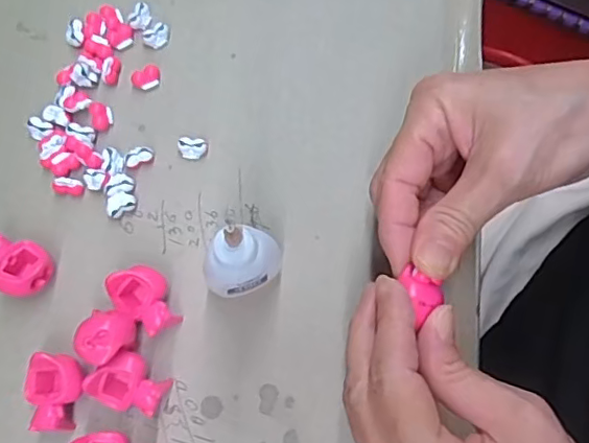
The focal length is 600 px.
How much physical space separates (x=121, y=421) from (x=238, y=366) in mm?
59

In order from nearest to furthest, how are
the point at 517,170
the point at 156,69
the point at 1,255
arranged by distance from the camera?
the point at 517,170 → the point at 1,255 → the point at 156,69

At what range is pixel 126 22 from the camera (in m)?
0.316

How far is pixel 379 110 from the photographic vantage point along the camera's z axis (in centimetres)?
31.1

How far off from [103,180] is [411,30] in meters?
0.178

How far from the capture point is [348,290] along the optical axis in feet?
0.953

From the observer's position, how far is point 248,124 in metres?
0.308

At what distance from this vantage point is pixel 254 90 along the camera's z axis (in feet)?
1.024

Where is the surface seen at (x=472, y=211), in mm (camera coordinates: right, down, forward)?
(70, -4, 234)

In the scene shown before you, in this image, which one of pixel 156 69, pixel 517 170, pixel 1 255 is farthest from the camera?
pixel 156 69

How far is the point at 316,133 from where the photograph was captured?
0.307 meters

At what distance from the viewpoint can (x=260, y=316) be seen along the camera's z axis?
0.943 ft

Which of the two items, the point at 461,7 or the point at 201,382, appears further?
the point at 461,7

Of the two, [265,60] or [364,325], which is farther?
[265,60]

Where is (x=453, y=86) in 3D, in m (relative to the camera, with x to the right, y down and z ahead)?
(0.064, -0.054, 0.239)

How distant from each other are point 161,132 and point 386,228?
132 millimetres

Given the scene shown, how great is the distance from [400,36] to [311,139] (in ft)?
0.250

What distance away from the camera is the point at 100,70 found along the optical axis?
1.011 feet

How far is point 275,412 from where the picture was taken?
27.6cm

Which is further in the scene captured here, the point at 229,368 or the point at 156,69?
the point at 156,69

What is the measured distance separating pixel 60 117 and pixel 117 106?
1.13 inches

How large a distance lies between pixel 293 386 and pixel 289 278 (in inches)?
1.99

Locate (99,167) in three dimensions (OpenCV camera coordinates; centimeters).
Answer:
(-9.6, -2.7, 29.5)
